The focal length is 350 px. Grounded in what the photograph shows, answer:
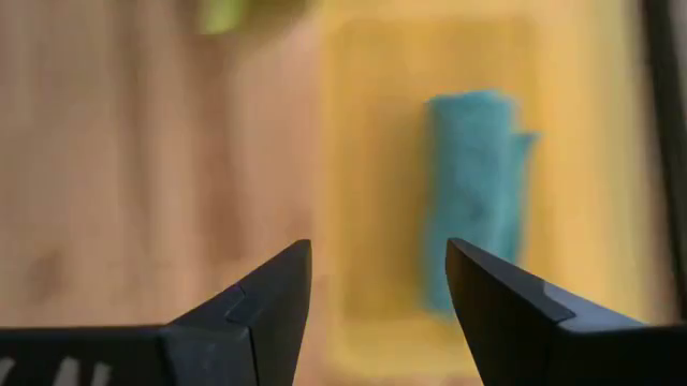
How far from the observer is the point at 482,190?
0.23 metres

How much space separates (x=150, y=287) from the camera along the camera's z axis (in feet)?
0.85

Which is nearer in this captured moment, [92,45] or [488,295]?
[488,295]

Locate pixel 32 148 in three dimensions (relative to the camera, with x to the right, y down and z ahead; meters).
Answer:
(-0.235, -0.035, 0.259)

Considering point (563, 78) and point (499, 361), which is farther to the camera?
point (563, 78)

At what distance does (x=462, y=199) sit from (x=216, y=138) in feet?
0.60

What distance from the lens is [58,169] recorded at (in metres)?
0.26

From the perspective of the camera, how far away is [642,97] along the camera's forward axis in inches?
10.58

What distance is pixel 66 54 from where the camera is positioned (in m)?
0.26

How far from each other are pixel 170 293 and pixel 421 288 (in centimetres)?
18.8

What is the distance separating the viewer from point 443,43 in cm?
26.9

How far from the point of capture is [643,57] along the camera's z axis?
26.9 cm

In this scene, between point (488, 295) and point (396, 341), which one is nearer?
point (488, 295)

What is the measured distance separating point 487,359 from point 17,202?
0.33m

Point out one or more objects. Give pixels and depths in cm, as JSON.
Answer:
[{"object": "roll", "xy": [471, 193], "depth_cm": 23.3}]

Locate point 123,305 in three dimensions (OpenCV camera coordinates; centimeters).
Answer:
(-16.5, 8.2, 25.8)

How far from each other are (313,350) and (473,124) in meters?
0.20

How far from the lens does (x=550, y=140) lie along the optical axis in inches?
10.49
